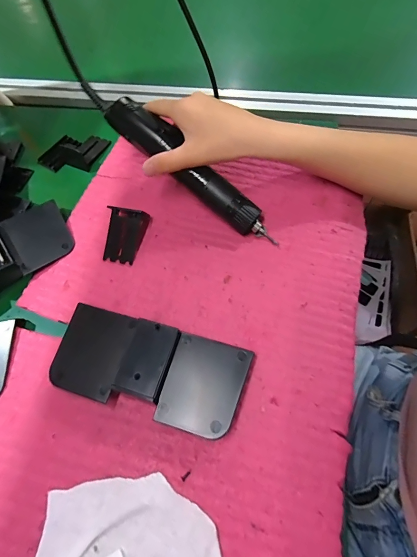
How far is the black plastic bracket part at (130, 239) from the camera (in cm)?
35.9
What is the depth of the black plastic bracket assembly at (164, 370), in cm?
28.5
